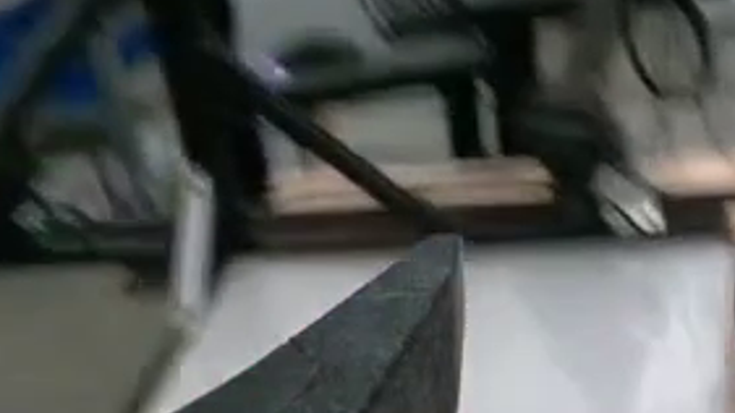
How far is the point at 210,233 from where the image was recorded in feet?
2.93

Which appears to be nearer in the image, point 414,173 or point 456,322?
point 456,322

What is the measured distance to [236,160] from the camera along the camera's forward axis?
0.94 m

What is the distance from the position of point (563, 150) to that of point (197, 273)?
37.2 centimetres

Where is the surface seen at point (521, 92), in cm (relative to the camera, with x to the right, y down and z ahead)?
(22.8, -16.7, 122.9)

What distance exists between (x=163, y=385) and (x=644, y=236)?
47.5 cm

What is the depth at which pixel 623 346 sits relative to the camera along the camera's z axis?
72.0cm

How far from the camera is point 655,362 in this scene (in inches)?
27.45

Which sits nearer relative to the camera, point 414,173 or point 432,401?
point 432,401

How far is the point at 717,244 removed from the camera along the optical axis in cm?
81.9

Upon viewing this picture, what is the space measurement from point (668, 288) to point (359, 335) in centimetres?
75.3

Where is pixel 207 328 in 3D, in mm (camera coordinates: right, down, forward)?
(-144, 112, 852)

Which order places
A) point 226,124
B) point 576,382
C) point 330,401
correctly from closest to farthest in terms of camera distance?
point 330,401
point 576,382
point 226,124

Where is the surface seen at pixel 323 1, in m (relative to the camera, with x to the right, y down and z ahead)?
(-0.071, -0.345, 1.434)

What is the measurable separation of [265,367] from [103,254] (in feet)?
3.07

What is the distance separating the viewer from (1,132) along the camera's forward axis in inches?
34.59

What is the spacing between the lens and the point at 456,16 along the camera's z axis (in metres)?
1.26

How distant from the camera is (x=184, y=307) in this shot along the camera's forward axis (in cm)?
86.2

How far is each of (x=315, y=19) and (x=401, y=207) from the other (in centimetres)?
57.9

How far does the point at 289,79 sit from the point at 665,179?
529mm

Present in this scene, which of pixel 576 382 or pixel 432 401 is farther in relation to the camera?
pixel 576 382

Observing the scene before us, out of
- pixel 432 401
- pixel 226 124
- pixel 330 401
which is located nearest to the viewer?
pixel 330 401

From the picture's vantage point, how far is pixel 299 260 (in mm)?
923
